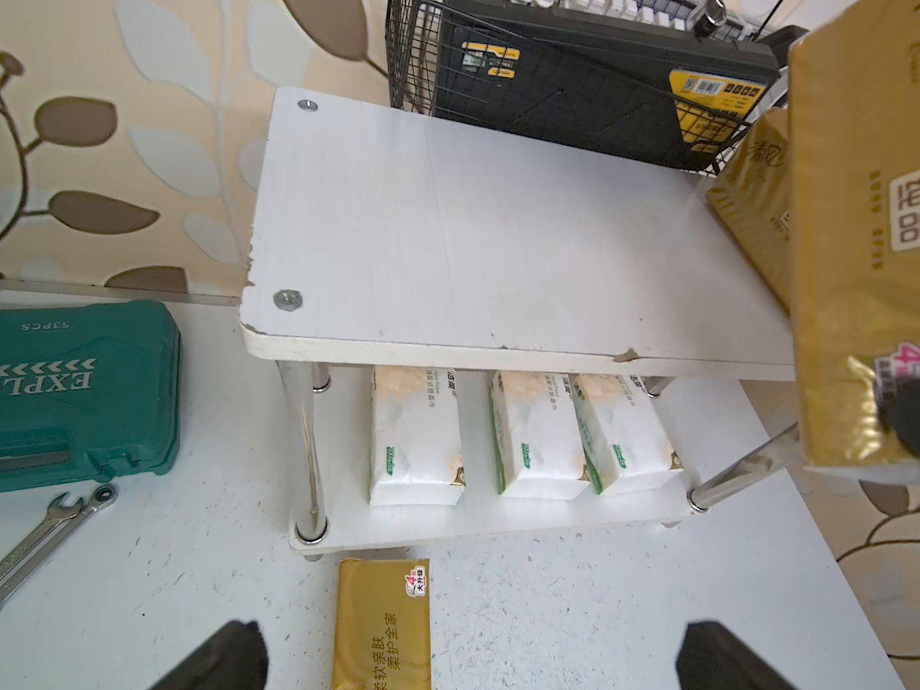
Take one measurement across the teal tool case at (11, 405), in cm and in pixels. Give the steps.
Actual span ≈ 18.1 cm
Edge pixels: (9, 310), (14, 489)
Span in the image = √((14 − 9)² + (489 − 310)²) = 179 px
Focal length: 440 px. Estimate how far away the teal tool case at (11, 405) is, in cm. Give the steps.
Depth = focal length × actual span ÷ span in the image = 440 × 18.1 ÷ 179 = 44.5 cm
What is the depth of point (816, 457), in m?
0.16
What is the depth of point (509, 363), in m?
0.22
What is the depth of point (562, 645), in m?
0.48
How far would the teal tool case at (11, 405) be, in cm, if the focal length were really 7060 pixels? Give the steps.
Depth = focal length × actual span ÷ span in the image = 7060 × 18.1 ÷ 179 = 713.9 cm
